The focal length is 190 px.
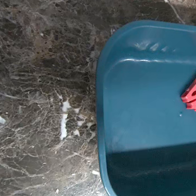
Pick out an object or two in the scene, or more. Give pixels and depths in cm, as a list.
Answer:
- teal storage box (141, 136): 22.2 cm

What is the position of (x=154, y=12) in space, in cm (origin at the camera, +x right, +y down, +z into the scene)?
(7.4, -10.2, 23.7)

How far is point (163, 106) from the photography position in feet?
0.749

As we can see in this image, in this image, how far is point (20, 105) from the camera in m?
0.208

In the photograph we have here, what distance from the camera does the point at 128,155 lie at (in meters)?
0.218

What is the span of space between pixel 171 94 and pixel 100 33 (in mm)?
110

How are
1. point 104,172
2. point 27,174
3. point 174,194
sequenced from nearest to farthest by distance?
point 104,172
point 174,194
point 27,174

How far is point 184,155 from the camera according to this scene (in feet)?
0.751

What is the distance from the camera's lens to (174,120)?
9.05 inches

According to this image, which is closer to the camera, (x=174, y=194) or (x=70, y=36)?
(x=174, y=194)

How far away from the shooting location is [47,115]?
211 millimetres

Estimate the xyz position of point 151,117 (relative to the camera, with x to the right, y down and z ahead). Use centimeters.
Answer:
(6.7, 2.2, 22.5)

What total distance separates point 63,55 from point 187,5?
177 mm

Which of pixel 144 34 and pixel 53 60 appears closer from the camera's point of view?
pixel 144 34

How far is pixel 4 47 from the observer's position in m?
0.210

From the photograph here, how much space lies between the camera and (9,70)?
0.209 metres

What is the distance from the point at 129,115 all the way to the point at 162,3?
0.142m

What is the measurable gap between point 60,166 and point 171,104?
150 mm
